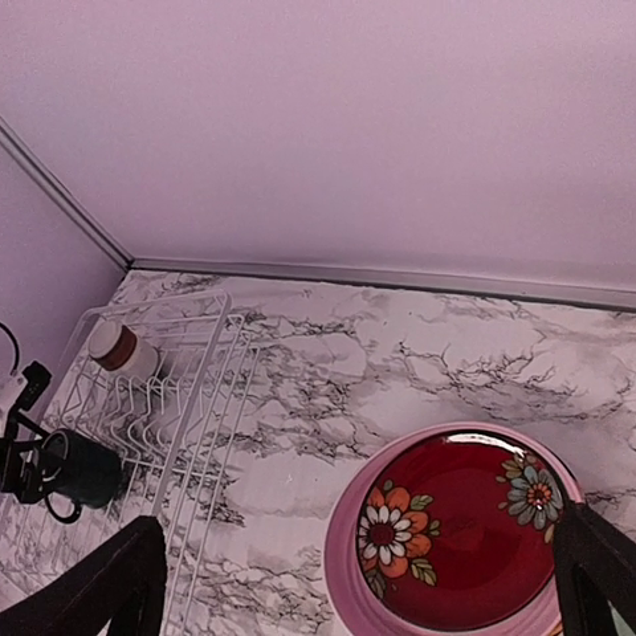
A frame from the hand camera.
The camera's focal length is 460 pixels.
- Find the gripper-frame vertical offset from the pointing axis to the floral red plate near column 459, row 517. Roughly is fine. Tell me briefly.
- The gripper should go 19 cm down.
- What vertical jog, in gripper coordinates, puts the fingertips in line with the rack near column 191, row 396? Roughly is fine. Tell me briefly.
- It's 20 cm down.
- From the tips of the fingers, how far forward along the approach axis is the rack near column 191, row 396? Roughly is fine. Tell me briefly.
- Still 32 cm.
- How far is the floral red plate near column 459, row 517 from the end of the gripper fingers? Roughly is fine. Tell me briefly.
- Around 26 cm to the floral red plate.
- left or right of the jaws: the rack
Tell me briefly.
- I'm going with left.
